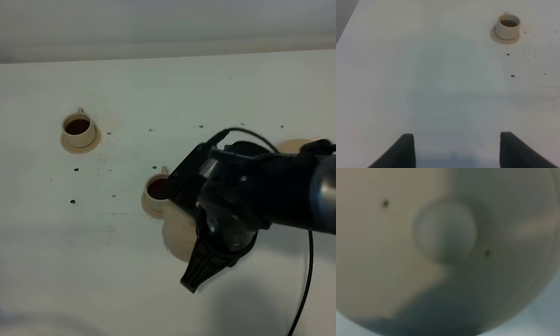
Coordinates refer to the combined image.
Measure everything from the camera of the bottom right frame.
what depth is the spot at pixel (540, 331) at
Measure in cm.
Around 18.9 cm.
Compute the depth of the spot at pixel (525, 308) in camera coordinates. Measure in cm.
Around 18.3 cm.
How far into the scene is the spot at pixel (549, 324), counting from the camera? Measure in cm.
Around 18.9 cm.
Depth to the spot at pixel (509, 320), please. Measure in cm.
Around 18.5 cm.
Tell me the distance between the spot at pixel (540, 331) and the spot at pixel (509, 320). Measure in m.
Around 0.018 m.
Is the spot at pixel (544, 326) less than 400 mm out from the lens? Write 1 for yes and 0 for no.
1
